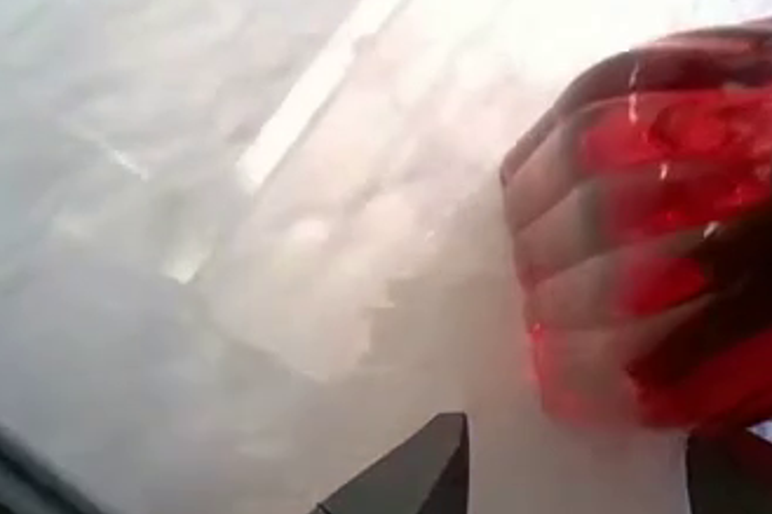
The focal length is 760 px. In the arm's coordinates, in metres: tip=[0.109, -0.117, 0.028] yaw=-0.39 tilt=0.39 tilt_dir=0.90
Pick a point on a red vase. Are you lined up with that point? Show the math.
Red vase: at (714, 257)
Going straight down, the gripper lands at: (512, 413)
Gap right in the image ~ 0.014 m
Gap up in the image ~ 0.025 m
Image right, in the arm's axes = (cos(yaw), sin(yaw)) = (cos(-0.39), sin(-0.39)) = (0.925, -0.380)
Image up, in the arm's axes = (-sin(yaw), cos(yaw)) = (0.380, 0.925)
Move = gap right * image right + gap up * image up = 0.014 * (0.925, -0.380) + 0.025 * (0.380, 0.925) = (0.022, 0.018) m
New position = tip + move = (0.109, -0.117) + (0.022, 0.018) = (0.131, -0.099) m
Distance to move = sqrt(0.022**2 + 0.018**2) = 0.028 m
Lined up (within 0.02 m)? 0.028 >= 0.02, so no
